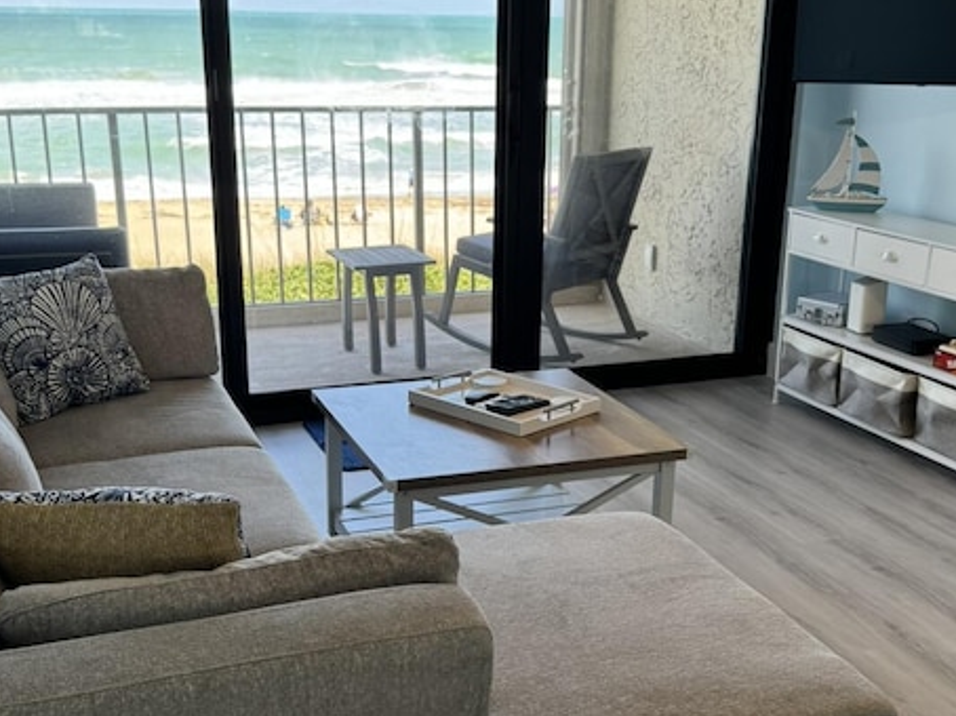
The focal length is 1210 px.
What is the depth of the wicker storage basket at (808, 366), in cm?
467.6
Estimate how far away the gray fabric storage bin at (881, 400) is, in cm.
431.2
